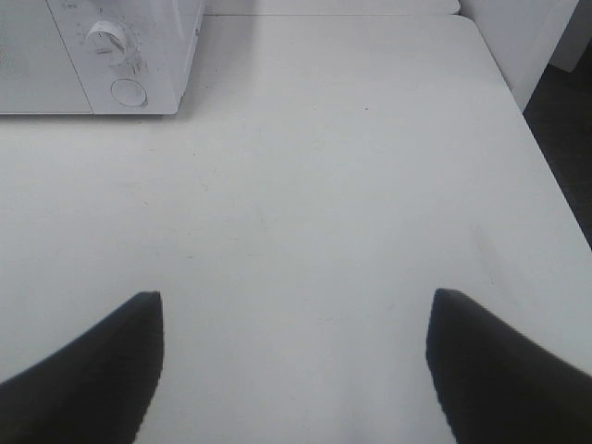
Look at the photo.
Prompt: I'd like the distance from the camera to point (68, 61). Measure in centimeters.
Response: Around 46.2 cm.

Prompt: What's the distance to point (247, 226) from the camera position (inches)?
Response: Looks like 17.3 in.

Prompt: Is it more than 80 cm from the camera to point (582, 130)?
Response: yes

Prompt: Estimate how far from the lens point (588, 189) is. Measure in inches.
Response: Its depth is about 53.4 in.

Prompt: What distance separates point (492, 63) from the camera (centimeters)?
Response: Somewhere near 61.4 cm.

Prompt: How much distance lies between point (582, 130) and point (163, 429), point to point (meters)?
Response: 1.621 m

